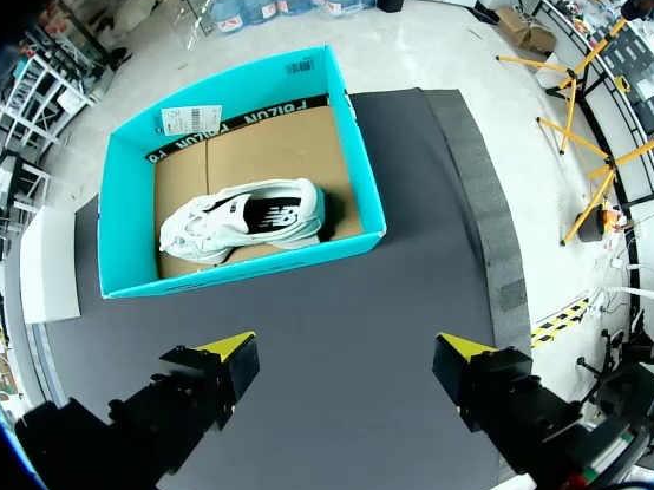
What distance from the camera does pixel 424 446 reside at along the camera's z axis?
32.5 centimetres

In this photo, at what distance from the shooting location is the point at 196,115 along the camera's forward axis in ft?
1.122

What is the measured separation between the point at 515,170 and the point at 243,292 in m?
1.580

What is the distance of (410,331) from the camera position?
0.360 m

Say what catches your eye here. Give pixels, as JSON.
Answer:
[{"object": "teal shoebox", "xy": [236, 276]}]

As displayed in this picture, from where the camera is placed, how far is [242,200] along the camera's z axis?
11.72 inches

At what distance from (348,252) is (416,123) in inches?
11.44

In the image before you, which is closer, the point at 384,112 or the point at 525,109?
the point at 384,112

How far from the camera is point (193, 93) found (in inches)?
11.47

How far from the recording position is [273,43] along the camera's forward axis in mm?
1424

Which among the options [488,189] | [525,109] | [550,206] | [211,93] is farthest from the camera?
[525,109]

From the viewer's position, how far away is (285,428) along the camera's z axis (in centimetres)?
35.3

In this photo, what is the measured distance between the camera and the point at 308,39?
1.400m

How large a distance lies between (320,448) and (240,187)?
1.503ft

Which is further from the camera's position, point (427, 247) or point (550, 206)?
point (550, 206)

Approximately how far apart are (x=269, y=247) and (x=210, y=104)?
262 mm

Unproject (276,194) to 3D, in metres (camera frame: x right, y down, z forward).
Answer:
(-0.072, -0.072, 0.344)

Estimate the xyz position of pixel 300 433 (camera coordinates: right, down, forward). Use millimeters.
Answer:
(-55, 337, 349)
